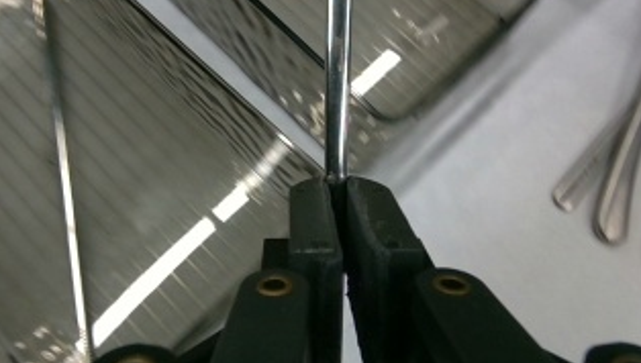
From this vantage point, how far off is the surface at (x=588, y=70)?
29.0 centimeters
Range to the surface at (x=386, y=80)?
27.2 centimeters
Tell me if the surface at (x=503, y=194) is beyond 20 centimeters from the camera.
Yes
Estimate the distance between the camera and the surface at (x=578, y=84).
28.6 centimeters
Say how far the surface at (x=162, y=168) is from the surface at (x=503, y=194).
19.4 centimeters
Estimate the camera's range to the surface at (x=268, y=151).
25.2 centimeters
